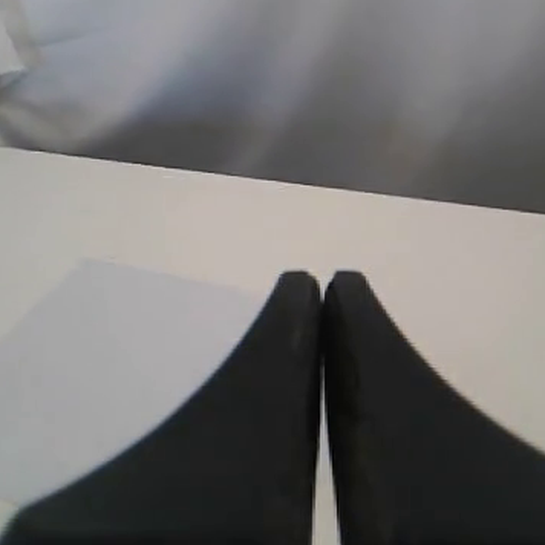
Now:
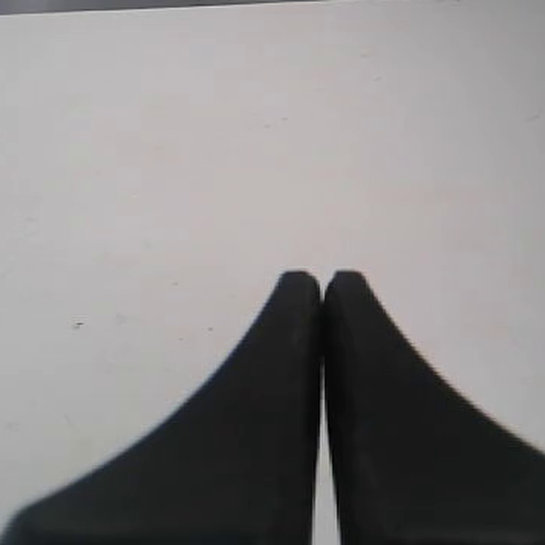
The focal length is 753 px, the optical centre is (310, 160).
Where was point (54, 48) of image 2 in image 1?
[454, 270]
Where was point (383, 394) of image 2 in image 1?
on the gripper
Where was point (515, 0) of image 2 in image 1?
out of view
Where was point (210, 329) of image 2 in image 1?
out of view
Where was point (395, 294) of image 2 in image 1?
out of view
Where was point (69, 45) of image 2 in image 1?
[470, 270]
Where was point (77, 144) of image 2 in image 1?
hidden
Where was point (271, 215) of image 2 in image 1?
out of view
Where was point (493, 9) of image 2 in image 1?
out of view
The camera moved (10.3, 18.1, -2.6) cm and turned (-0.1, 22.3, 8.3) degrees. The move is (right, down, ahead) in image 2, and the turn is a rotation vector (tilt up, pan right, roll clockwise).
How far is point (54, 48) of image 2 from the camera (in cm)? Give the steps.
Match in image 1: (454, 270)
Lens distortion: small
Without the rotation = (454, 270) rotated by (0.1, -22.3, -8.3) degrees = (173, 268)
Shift in y = 268 − 48 = 220 px
Pixels from centre = 268 − 160 = 108 px
Depth = (focal length × move down − pixels from centre × move ahead) ÷ shift = (753 × 18.1 − 108 × (-2.6)) ÷ 220 = (13629.3 − (-280.8)) ÷ 220 = 13910.1 ÷ 220 = 63.2 cm
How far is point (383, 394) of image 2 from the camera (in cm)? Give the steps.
Match in image 1: it moves with the camera, so can't triangulate
Depth ≈ 8.3 cm
